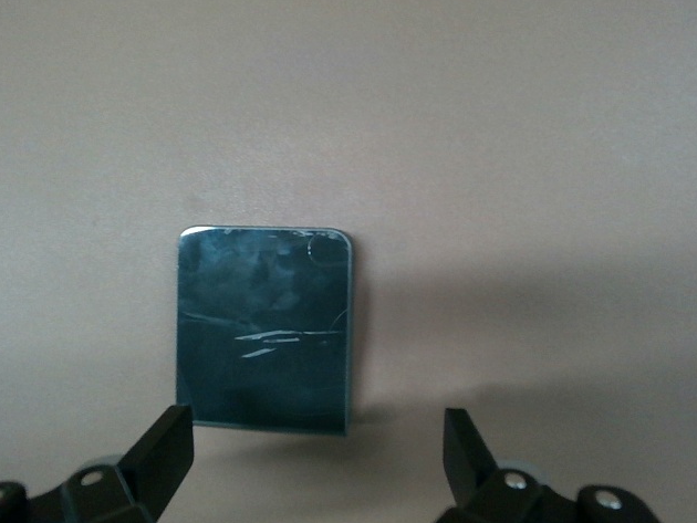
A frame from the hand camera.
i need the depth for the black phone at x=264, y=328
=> 7.0 inches.
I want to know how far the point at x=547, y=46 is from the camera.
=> 7.0 inches.
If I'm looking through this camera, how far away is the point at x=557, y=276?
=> 7.0 inches.
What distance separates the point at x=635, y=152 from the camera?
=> 6.8 inches.
